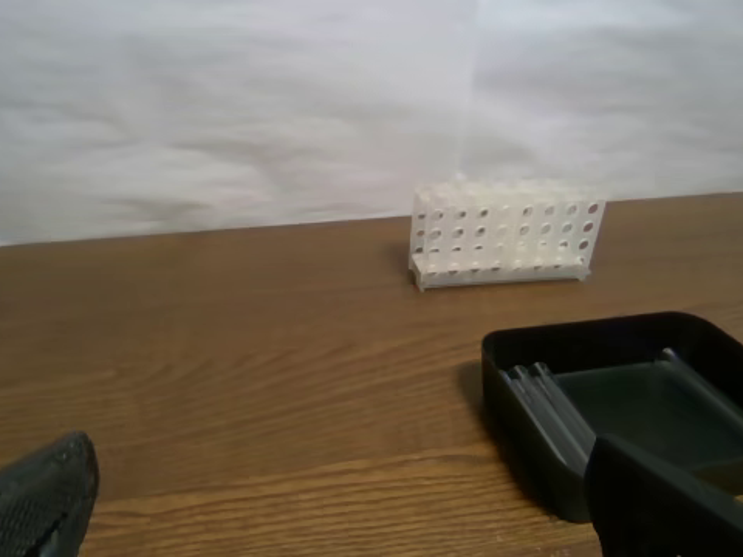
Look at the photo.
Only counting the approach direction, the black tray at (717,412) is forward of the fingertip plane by 205 mm.
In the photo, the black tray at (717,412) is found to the right of the gripper.
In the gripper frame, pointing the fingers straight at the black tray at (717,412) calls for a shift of 258 mm right and 161 mm down.
